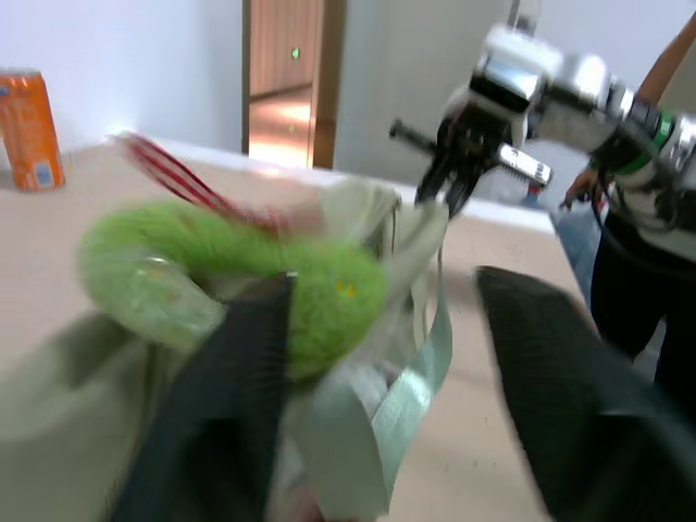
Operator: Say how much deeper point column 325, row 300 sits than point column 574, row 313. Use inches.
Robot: 1.2 in
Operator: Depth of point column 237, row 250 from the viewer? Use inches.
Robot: 4.3 in
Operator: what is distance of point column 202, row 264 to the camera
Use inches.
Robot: 4.3 in
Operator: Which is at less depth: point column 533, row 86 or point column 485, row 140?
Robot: point column 533, row 86
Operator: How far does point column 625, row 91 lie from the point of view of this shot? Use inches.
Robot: 13.8 in
